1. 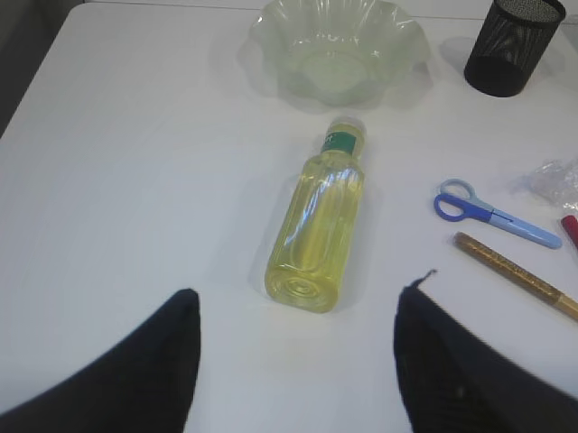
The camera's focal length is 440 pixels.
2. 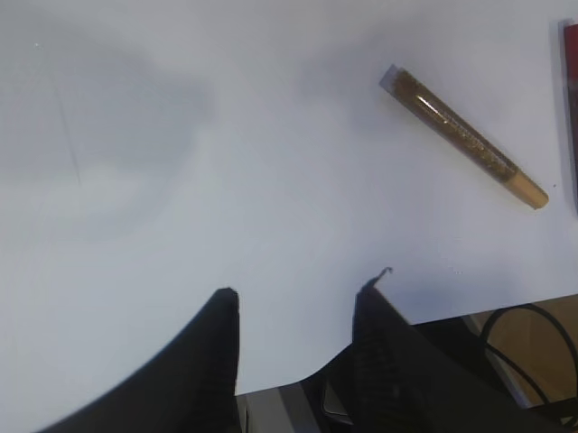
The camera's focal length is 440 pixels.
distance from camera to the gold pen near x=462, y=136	266 mm.
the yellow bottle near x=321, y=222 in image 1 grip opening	59 mm.
